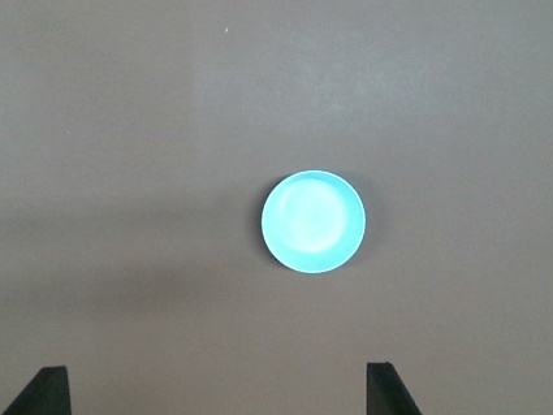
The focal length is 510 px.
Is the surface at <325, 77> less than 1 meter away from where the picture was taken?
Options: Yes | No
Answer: Yes
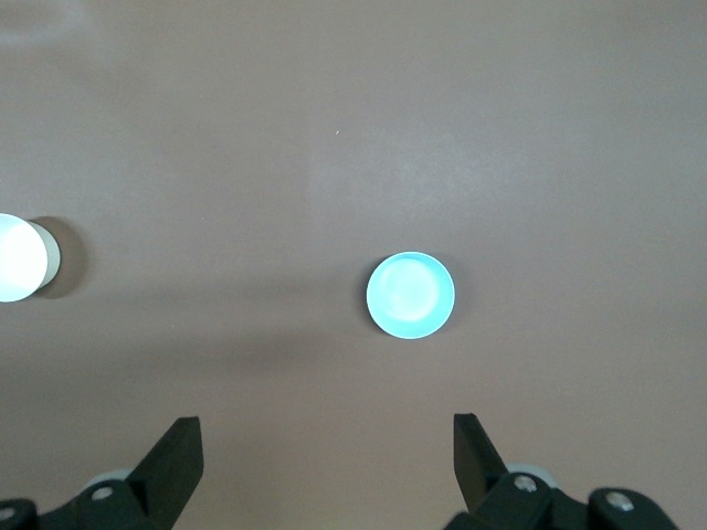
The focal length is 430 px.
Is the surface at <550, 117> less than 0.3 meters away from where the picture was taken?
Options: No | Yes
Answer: No
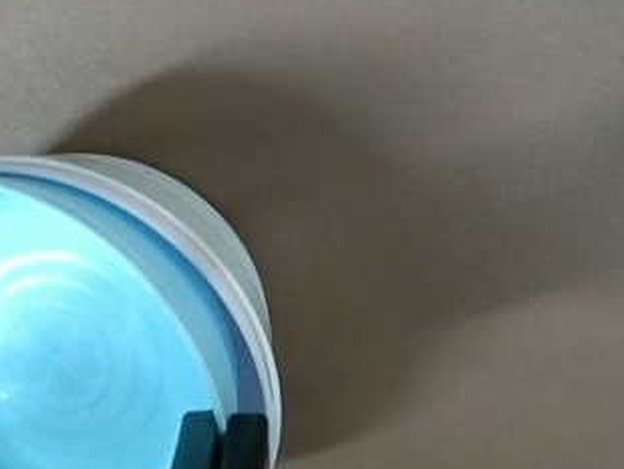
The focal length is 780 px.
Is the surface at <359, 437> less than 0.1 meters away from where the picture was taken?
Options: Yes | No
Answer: No
